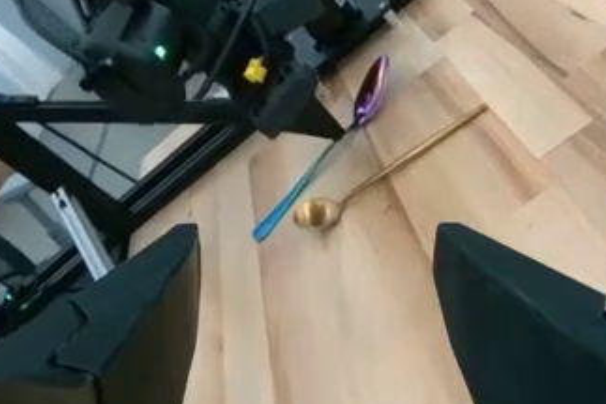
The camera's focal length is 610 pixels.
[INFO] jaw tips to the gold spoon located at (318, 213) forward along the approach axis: 35.3 cm.
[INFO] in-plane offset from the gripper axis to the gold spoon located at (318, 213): Right: 2.9 cm, down: 17.6 cm.
